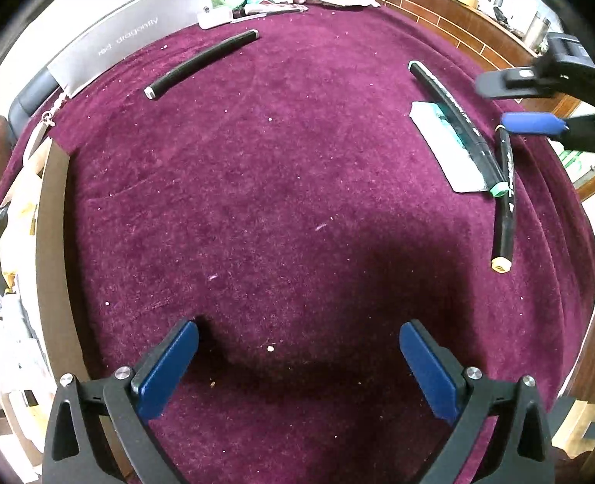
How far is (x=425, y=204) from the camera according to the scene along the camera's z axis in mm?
129

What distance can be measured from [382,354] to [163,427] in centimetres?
13.2

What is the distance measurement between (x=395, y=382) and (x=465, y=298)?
65mm

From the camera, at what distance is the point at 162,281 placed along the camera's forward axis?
0.115m

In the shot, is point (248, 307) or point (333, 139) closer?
point (248, 307)

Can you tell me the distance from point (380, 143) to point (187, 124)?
0.468 ft

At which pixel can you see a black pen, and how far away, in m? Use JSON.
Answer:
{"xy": [202, 61], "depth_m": 0.174}

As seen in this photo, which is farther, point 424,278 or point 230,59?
point 230,59

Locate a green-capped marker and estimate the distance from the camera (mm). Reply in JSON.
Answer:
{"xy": [467, 130], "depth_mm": 119}

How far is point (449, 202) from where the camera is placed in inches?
5.12

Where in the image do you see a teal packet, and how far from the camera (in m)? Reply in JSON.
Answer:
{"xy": [440, 152], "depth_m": 0.134}

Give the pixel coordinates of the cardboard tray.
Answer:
(52, 244)

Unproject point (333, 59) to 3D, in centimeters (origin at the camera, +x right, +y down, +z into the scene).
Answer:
(3.5, -17.9, 17.9)

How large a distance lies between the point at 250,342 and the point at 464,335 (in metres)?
0.121

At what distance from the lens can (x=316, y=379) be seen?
0.100m

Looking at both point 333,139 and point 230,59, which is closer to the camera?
point 333,139

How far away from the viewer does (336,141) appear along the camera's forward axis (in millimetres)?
143

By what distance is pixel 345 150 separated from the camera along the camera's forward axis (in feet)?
0.462

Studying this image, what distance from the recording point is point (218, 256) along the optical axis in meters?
0.120

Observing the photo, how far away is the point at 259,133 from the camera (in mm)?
145

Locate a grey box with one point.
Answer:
[116,44]

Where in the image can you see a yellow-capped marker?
(504, 202)

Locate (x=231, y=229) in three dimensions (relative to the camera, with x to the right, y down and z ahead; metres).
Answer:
(-0.035, -0.007, 0.124)
